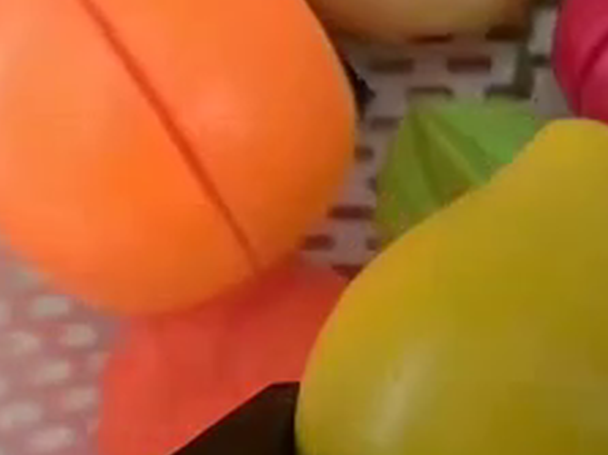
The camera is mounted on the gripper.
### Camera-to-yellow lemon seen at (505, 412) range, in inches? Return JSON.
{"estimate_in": 2.9}

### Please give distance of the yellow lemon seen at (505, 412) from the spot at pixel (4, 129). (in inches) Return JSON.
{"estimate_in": 2.3}

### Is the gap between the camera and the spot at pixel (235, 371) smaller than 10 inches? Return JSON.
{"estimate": true}

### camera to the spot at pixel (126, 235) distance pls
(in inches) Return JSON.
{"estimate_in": 3.9}

